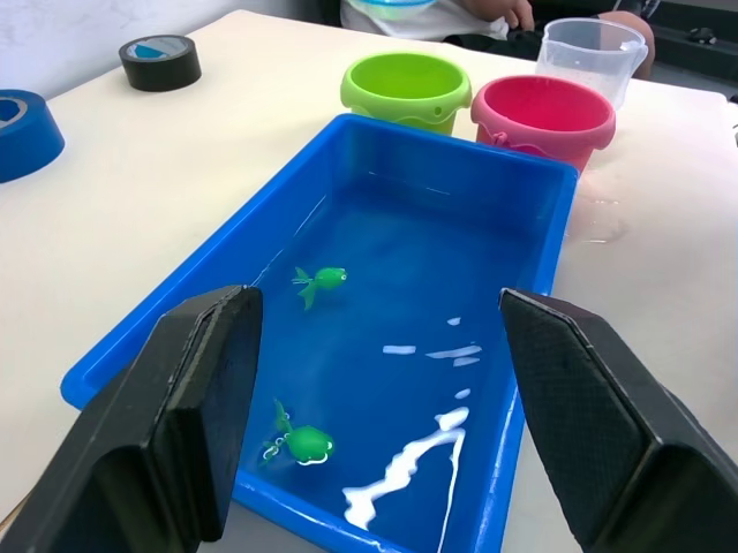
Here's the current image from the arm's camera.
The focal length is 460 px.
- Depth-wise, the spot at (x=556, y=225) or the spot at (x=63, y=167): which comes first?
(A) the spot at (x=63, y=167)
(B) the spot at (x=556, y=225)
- B
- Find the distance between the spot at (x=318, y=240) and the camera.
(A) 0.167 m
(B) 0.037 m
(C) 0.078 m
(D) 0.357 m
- D
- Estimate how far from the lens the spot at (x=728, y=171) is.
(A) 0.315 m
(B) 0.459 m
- B
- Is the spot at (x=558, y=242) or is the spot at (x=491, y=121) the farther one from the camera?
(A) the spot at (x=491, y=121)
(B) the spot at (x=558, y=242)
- A
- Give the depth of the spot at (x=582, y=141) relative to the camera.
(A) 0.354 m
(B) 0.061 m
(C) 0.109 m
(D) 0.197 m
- A
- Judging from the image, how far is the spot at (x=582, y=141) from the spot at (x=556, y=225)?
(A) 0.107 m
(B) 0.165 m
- A
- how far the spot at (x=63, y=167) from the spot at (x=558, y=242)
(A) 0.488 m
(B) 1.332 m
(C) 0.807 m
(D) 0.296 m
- A
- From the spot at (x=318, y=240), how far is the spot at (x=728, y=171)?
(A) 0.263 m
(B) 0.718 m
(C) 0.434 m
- C
